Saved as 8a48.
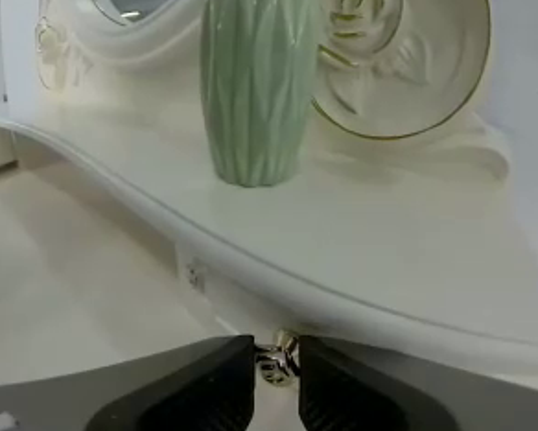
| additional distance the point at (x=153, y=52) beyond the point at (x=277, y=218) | 0.12 m |
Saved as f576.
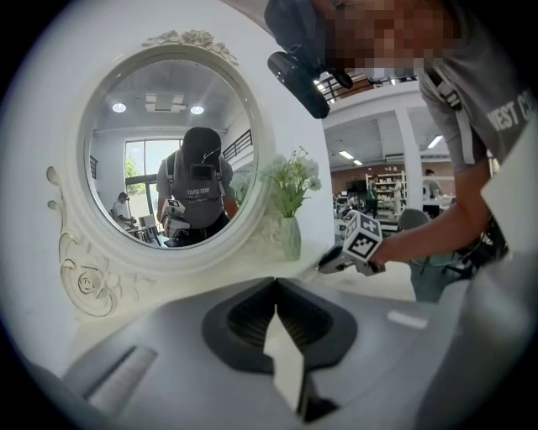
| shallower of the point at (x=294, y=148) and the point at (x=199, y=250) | The point at (x=199, y=250) |
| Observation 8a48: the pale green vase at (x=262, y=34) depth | 0.09 m |
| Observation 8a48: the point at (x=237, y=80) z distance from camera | 0.10 m |
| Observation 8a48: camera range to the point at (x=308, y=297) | 0.08 m |
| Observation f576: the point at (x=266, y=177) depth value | 0.32 m |
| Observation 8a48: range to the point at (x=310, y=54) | 0.11 m |
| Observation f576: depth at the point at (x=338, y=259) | 0.30 m |
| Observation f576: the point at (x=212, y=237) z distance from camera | 0.29 m |
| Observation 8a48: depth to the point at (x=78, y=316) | 0.16 m |
